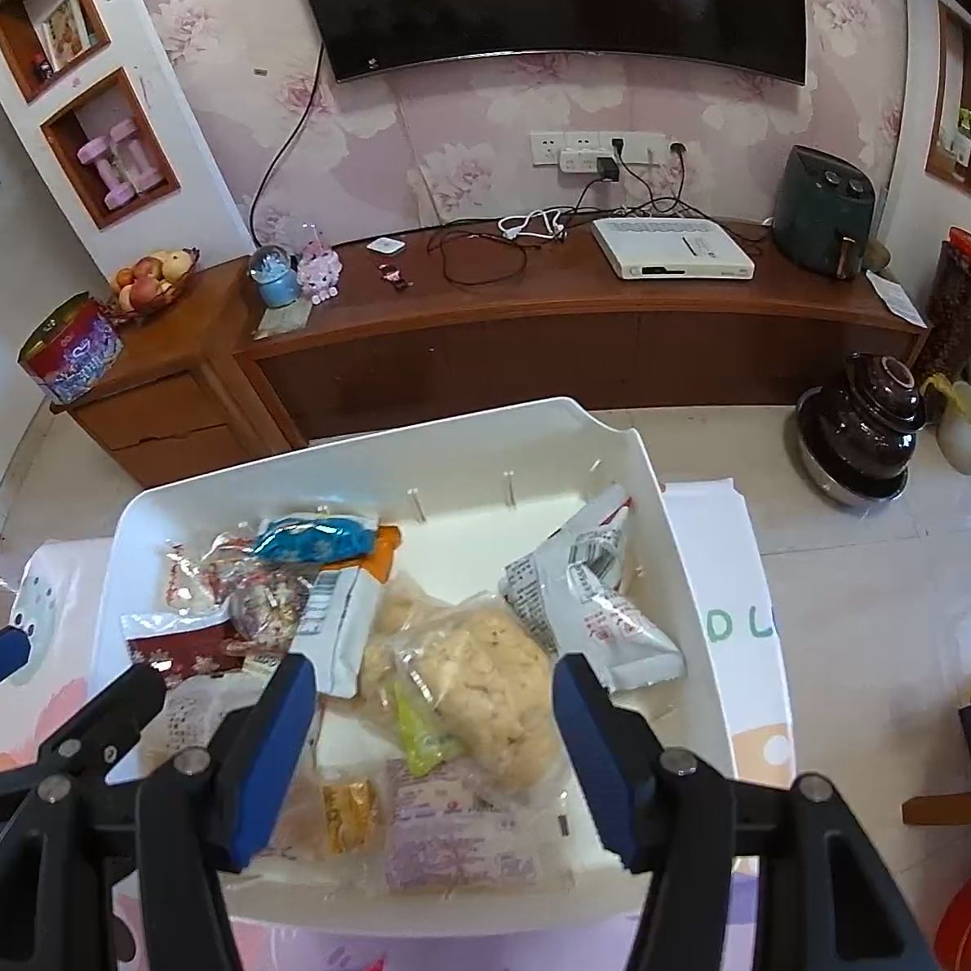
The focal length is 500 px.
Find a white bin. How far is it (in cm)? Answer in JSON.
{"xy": [492, 481], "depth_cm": 30.5}
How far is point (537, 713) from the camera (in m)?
0.210
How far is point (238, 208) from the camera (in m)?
1.037
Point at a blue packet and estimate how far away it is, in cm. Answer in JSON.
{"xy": [301, 536], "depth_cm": 29.0}
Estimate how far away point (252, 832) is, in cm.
6.8
